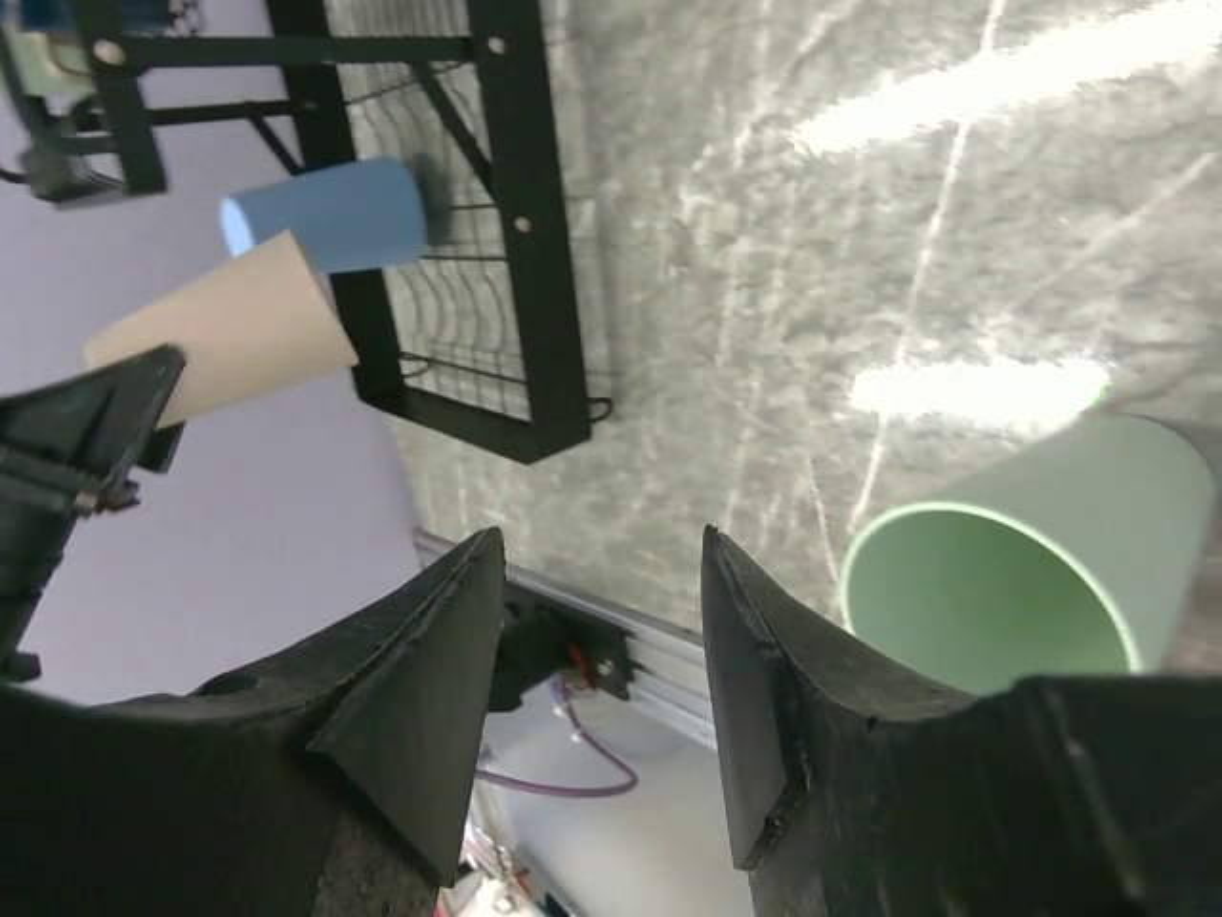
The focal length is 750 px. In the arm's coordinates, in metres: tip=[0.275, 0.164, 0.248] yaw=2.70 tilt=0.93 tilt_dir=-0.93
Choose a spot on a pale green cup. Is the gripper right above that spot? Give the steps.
Pale green cup: at (1062, 514)
Where the gripper would land: (1090, 316)
Error right in the picture ≈ 0.042 m (as if seen from straight overhead; perspective puts the point's pixel left of the landing spot)
Error up in the picture ≈ -0.023 m
Picture right, in the arm's axes = (cos(yaw), sin(yaw)) = (cos(2.70), sin(2.70)) = (-0.904, 0.427)
Picture up, in the arm's axes = (-sin(yaw), cos(yaw)) = (-0.427, -0.904)
Move = error right * picture right + error up * picture up = 0.042 * (-0.904, 0.427) + (-0.023) * (-0.427, -0.904) = (-0.028, 0.039) m
New position = tip + move = (0.275, 0.164) + (-0.028, 0.039) = (0.247, 0.203) m
Distance to move = sqrt((-0.028)^2 + 0.039^2) = 0.048 m
Lined up (within 0.02 m)? 0.048 >= 0.02, so no
